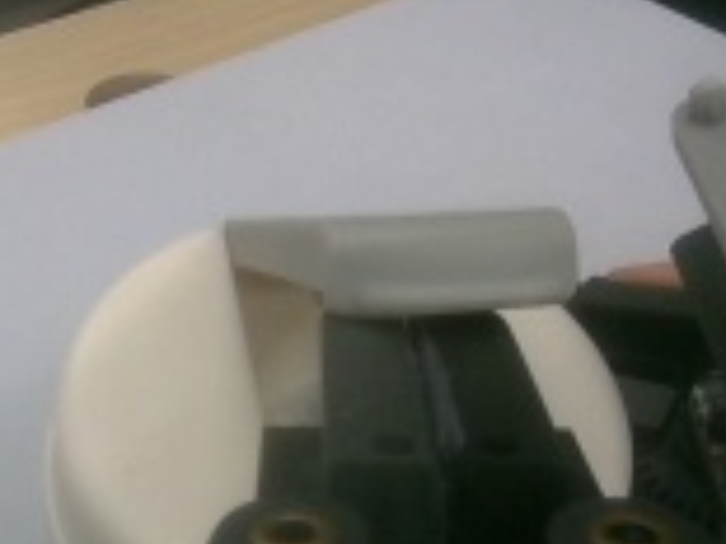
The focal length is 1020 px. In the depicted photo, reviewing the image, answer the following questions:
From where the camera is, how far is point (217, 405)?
0.119 meters

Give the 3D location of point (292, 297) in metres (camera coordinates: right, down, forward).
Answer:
(-0.010, 0.004, 0.143)

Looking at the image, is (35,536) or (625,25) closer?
(35,536)

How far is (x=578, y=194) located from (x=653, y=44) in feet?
0.459

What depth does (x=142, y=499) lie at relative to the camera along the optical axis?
10.5 cm

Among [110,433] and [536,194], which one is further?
[536,194]

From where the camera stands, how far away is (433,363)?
97 mm

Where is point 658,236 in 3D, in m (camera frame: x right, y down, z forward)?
(0.105, -0.012, 0.373)

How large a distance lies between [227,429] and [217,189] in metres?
0.253

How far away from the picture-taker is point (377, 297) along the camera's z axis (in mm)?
108

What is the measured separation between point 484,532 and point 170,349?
0.185 ft

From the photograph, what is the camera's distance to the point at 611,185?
0.396 meters

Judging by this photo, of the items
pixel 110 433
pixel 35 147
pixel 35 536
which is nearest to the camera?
pixel 110 433

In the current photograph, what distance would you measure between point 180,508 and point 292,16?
0.436 metres

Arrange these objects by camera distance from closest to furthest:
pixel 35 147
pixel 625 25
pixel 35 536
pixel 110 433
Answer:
1. pixel 110 433
2. pixel 35 536
3. pixel 35 147
4. pixel 625 25

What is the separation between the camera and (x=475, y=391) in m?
0.090

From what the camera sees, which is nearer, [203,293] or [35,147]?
[203,293]

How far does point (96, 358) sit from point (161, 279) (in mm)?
14

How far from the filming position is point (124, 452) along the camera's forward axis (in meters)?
0.123

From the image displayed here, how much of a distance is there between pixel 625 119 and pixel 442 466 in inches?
14.75

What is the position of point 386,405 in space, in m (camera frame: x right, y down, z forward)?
(0.002, 0.012, 0.089)

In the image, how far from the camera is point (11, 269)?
1.030 feet

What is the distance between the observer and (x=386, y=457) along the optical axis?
8.2 centimetres
